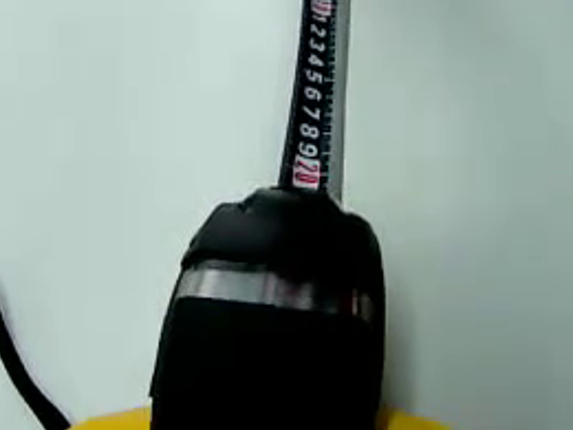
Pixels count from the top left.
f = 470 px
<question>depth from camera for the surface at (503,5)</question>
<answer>roughly 25.0 centimetres</answer>
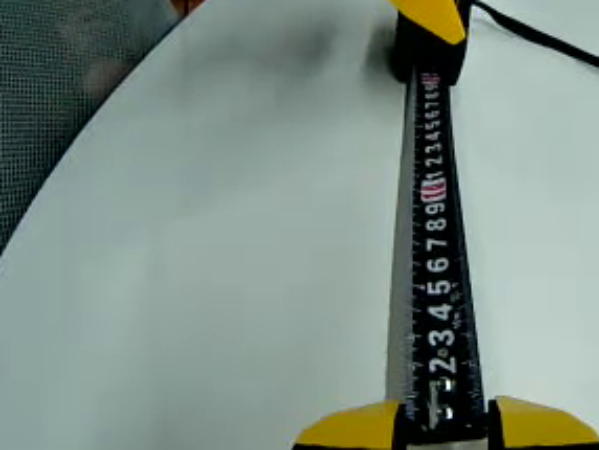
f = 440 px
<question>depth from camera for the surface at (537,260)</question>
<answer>roughly 16.6 centimetres</answer>
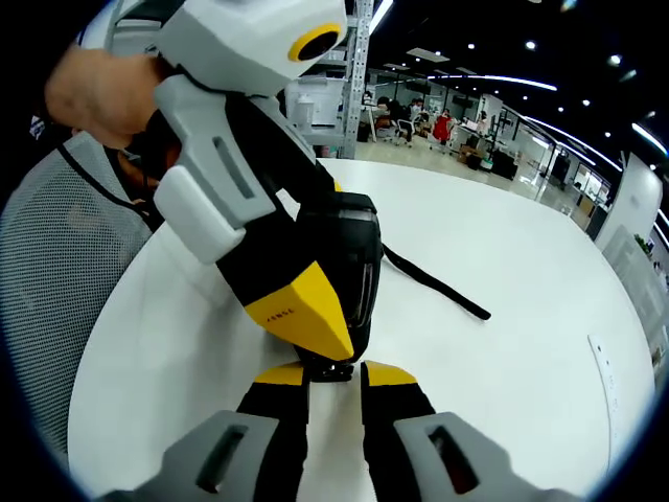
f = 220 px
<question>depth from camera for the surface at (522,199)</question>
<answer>roughly 47.4 centimetres</answer>
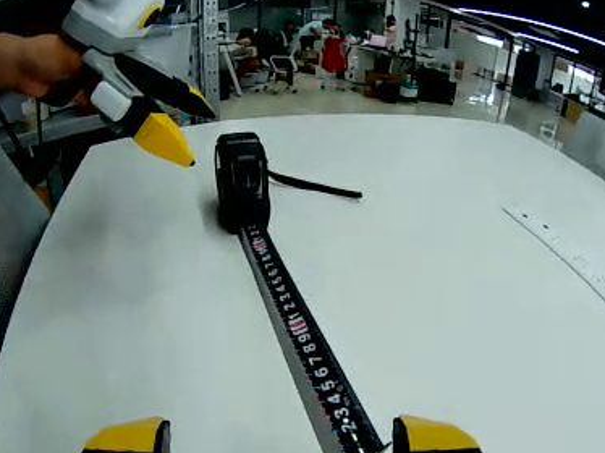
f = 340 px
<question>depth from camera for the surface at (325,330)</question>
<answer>roughly 23.7 centimetres</answer>
